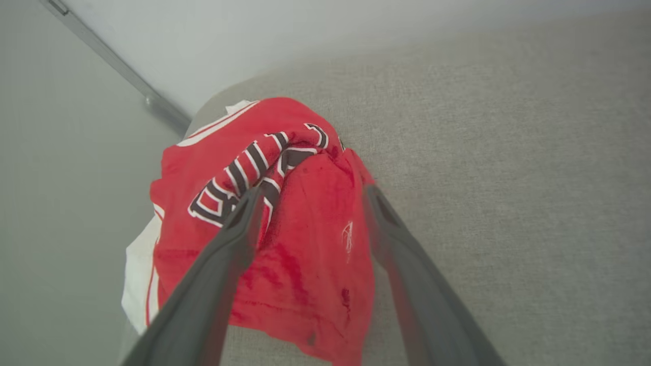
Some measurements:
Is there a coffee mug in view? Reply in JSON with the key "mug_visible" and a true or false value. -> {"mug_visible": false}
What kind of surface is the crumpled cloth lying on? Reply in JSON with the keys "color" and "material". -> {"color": "grey", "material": "woven fabric"}
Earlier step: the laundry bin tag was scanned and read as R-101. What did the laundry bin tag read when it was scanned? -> R-101
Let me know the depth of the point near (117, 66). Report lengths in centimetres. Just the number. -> 47.9
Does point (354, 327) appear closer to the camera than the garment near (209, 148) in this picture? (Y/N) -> Y
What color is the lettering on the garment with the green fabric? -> The fabric is red, not green; its lettering is dark with white outlines.
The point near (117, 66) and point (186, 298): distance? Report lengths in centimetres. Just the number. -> 61.9
